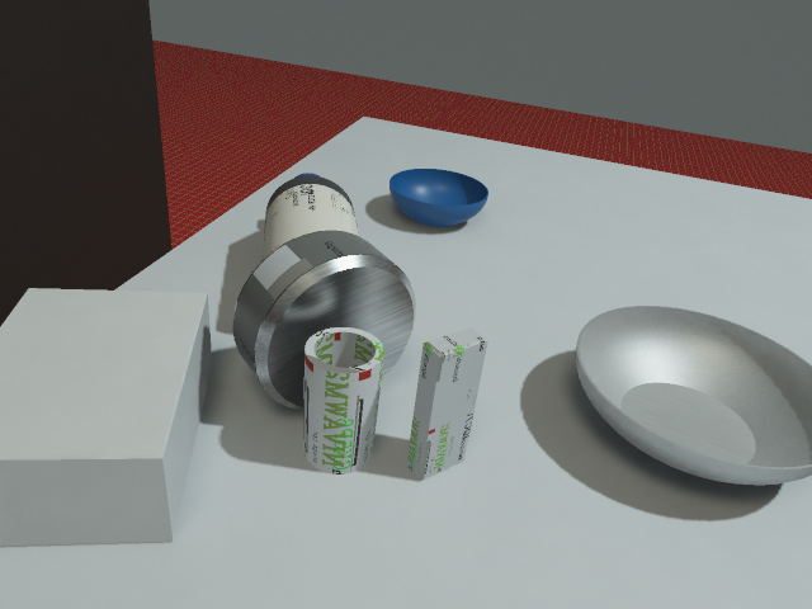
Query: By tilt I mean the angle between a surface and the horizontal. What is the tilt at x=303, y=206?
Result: ~12°.
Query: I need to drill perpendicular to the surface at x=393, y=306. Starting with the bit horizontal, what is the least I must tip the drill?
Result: ~0°.
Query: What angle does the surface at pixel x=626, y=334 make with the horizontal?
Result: ~52°.
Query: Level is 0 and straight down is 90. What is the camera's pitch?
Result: ~31°.
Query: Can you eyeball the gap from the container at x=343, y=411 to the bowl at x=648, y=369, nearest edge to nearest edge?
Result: ~10 centimeters.
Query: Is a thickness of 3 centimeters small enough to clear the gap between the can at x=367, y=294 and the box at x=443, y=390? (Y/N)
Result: Y.
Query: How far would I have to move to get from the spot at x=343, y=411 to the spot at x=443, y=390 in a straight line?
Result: ~4 centimeters.
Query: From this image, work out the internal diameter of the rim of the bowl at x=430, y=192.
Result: ~8 centimeters.
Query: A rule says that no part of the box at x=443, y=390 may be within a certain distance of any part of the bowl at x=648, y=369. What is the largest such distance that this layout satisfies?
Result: ~6 centimeters.
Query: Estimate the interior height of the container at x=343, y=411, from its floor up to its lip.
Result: ~5 centimeters.
